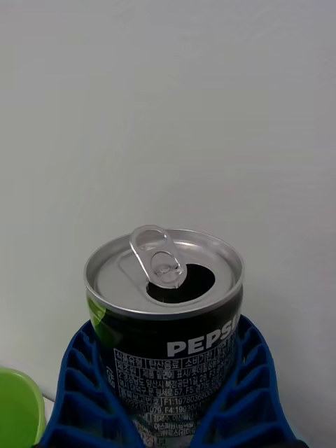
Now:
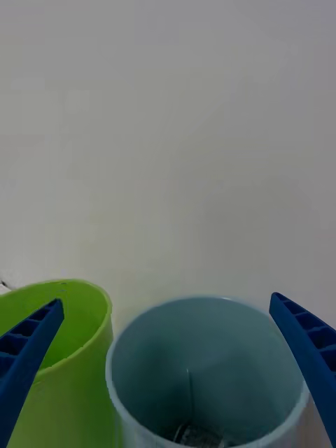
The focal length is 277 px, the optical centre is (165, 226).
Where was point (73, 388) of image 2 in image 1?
out of view
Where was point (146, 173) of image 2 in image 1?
[79, 209]
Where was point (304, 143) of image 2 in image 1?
[298, 167]
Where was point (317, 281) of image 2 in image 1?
[324, 348]
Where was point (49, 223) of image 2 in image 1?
out of view
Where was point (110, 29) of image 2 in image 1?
out of view
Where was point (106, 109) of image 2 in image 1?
[12, 123]
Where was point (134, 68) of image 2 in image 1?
[39, 62]
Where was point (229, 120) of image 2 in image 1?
[183, 135]
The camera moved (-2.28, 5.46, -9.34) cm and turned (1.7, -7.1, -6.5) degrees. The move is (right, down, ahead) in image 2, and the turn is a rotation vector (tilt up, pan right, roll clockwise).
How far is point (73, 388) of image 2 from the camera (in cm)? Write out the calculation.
Match in image 1: out of view, so can't triangulate
Estimated depth ≈ 25.1 cm
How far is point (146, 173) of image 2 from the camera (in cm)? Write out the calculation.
Match in image 1: (79, 209)
Lens distortion: small
With the camera's turn undone = (79, 209) rotated by (-1.7, 7.1, 6.5) degrees = (117, 210)
Disparity in y = 210 - 173 = 37 px
Pixels from centre = 210 - 226 = -16 px
Depth = (focal length · move down - pixels from centre · move ahead) / disparity = (277 · 5.46 - (-16) · (-9.34)) / 37 = (1512.42 - 149.44) / 37 = 1362.98 / 37 = 36.8 cm
